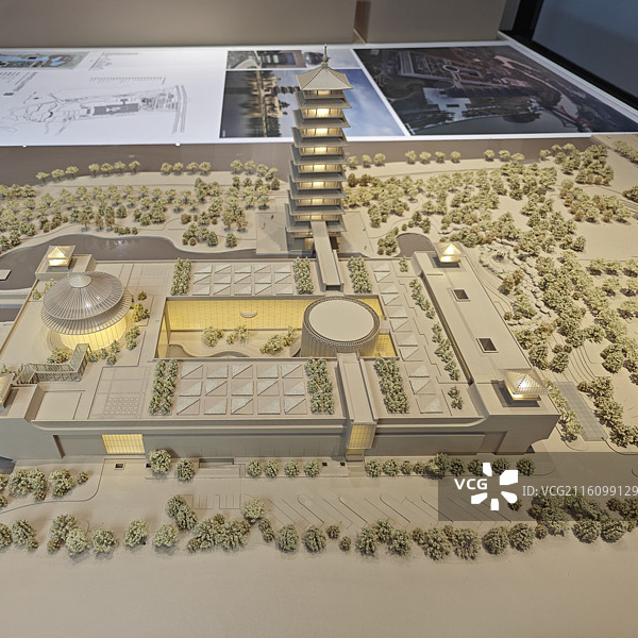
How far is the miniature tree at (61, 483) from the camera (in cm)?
88.8
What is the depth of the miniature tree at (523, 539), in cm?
84.5
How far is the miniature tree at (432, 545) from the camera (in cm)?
83.3
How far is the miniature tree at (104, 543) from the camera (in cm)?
84.4
